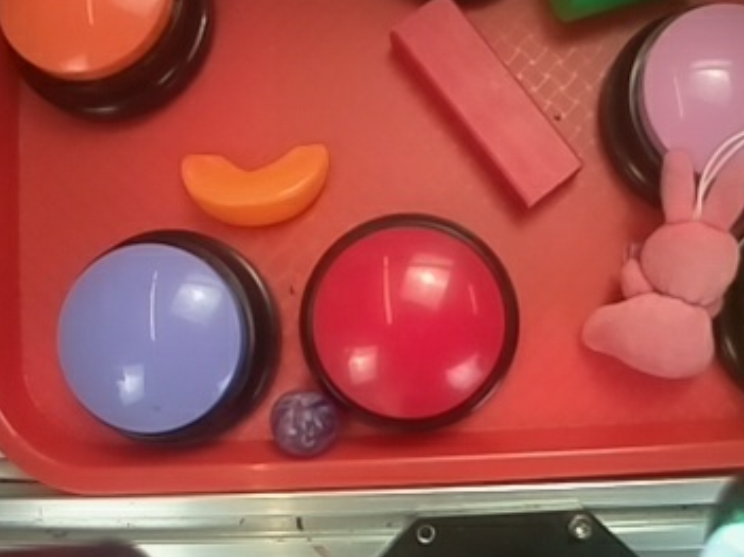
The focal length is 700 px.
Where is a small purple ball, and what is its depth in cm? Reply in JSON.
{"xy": [304, 422], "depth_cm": 27.6}
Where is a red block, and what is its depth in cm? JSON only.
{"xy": [484, 98], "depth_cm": 27.6}
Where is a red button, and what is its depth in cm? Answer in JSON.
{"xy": [412, 316], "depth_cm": 25.9}
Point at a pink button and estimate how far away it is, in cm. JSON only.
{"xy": [723, 90], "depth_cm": 25.7}
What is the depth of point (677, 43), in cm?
25.9
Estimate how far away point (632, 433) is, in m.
0.288
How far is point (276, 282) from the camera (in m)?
0.289
